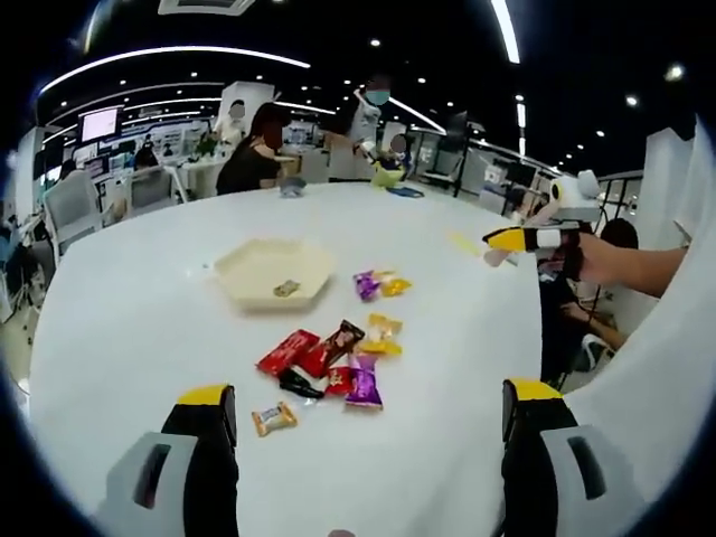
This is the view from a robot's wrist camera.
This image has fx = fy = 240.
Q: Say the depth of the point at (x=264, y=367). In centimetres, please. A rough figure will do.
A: 23
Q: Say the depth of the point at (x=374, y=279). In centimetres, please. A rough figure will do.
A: 43
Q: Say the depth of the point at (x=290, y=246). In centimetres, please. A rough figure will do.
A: 47
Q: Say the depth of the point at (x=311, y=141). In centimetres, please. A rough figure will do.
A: 491
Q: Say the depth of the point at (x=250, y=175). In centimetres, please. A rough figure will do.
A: 96
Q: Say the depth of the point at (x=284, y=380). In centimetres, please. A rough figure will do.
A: 23
